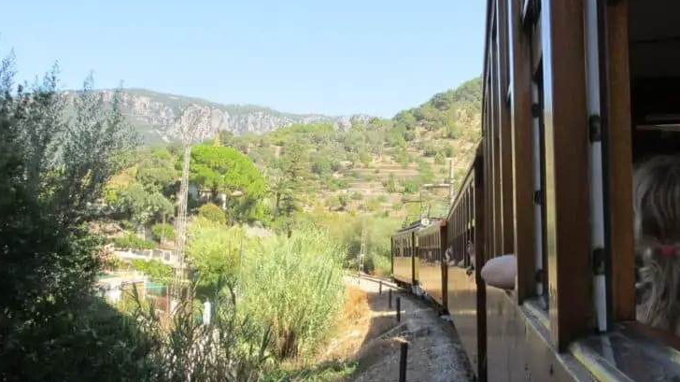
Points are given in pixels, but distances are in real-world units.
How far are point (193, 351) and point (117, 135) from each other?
12.8 feet

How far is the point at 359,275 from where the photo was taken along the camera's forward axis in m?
43.1

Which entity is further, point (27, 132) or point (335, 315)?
point (335, 315)

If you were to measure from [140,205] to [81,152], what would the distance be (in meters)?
1.89

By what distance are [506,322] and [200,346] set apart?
6.23 meters

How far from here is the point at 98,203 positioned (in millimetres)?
9701

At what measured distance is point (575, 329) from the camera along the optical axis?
1338 millimetres

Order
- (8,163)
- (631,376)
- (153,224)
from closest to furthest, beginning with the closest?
(631,376)
(8,163)
(153,224)

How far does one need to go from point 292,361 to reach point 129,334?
8.86 metres

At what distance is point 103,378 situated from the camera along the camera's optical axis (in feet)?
19.3

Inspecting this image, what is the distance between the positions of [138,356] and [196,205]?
7353 centimetres

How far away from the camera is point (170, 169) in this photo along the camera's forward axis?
2996 inches

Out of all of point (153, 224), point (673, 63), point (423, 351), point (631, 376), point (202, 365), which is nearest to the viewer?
point (631, 376)

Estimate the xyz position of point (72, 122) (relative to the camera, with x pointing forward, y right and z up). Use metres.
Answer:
(10.21, -3.80, 0.97)

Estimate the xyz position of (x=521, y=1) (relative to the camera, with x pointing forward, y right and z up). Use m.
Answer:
(2.13, 0.56, 0.59)

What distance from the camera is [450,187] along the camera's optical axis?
29.6m

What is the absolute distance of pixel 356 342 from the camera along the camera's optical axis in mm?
18280

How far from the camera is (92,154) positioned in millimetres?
9941

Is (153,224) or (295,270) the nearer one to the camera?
(295,270)

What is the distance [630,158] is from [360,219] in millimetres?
62248

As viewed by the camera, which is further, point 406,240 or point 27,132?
point 406,240

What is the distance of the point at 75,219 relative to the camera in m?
8.11

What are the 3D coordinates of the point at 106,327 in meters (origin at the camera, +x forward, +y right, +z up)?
(6.39, -2.06, -1.21)
